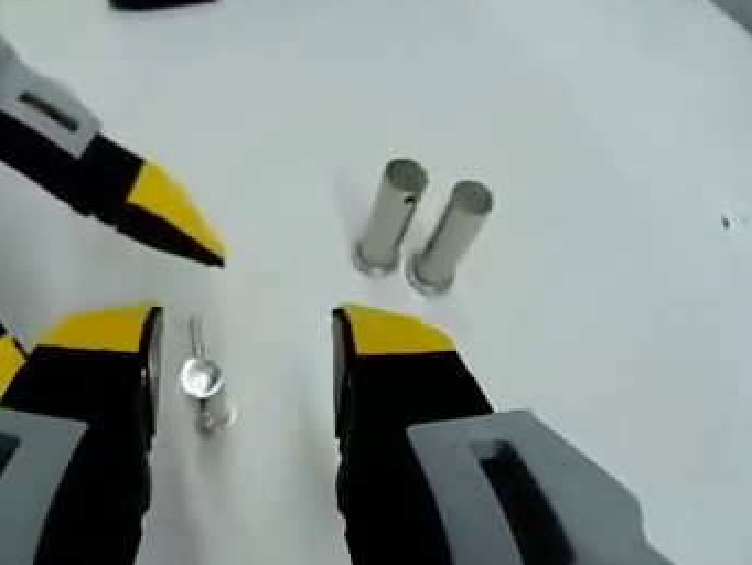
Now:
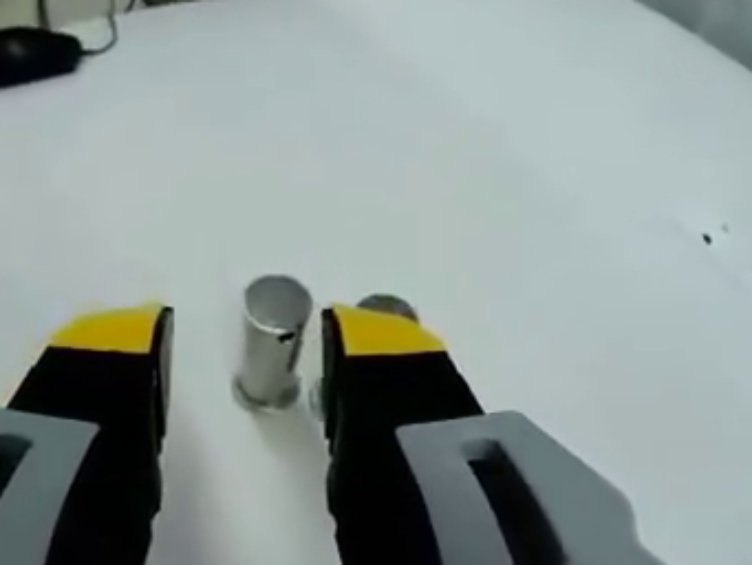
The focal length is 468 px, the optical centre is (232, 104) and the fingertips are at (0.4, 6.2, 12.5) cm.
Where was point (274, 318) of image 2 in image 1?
[403, 183]
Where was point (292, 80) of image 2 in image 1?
[405, 30]
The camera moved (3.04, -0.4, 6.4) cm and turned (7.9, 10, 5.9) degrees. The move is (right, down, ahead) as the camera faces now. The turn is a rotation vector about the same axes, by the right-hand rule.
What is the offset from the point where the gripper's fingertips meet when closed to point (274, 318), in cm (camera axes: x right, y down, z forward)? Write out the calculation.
Same point in image 1: (403, 183)
Lens distortion: too large to triangulate
Depth by eye: about 11.5 cm
Right of the camera: about 1.1 cm
Down from the camera: about 5.7 cm
Offset = (right, down, depth) - fingertips = (1.1, 5.7, 11.5) - (0.4, 6.2, 12.5) = (0.7, -0.5, -1.0) cm
Is that point where the fingertips would close? yes
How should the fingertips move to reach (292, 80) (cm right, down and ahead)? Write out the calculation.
Same point in image 1: (405, 30)
Lens distortion: too large to triangulate
Depth by eye: about 34.7 cm
Right of the camera = (x - centre x) * depth / focal length = (292 - 232) * 34.7 / 468 = 4.4 cm
Down from the camera = (y - centre y) * depth / focal length = (80 - 104) * 34.7 / 468 = -1.8 cm
Offset = (right, down, depth) - fingertips = (4.4, -1.8, 34.7) - (0.4, 6.2, 12.5) = (4.0, -8.0, 22.2) cm
Is that point where the fingertips would close? no
